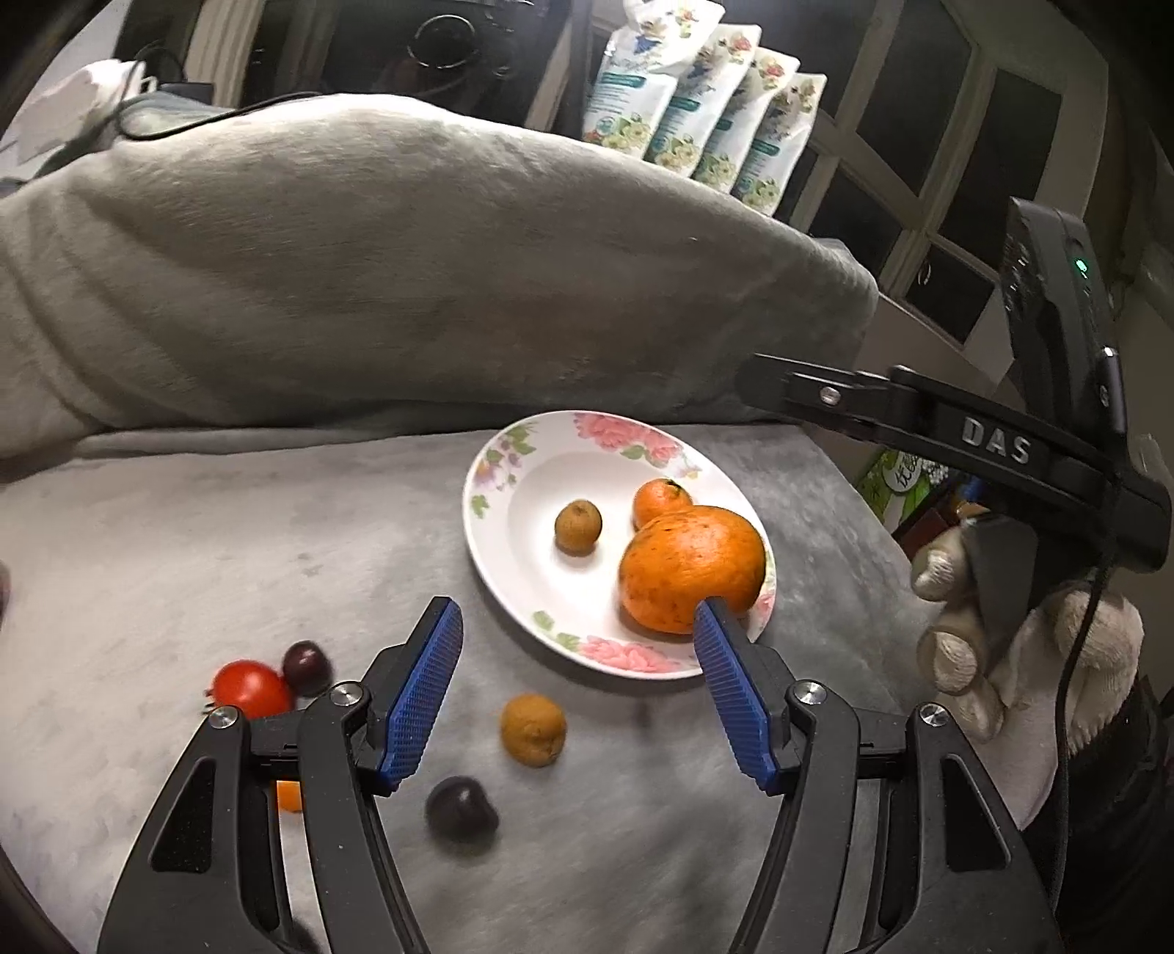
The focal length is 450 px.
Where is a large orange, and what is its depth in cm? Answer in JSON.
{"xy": [690, 566], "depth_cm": 18.0}
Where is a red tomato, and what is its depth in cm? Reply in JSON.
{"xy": [250, 687], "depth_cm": 12.3}
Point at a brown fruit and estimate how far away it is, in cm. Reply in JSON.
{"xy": [534, 731], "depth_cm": 15.3}
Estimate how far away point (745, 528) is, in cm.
19.6
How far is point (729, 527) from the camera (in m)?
0.193
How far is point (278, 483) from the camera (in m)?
0.217
